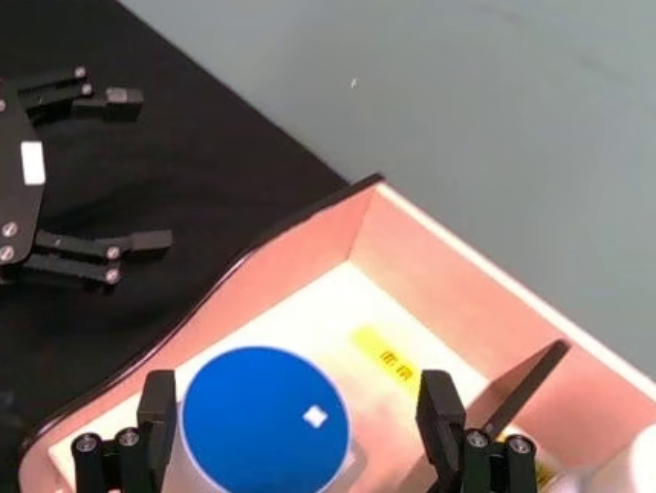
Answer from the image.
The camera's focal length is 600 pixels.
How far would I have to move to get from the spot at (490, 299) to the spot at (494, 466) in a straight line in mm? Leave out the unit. 131
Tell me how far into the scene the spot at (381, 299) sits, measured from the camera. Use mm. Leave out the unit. 314
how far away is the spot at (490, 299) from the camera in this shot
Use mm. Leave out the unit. 274
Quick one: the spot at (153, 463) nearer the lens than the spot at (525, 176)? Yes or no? Yes
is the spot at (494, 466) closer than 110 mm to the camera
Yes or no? No
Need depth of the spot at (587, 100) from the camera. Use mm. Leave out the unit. 370
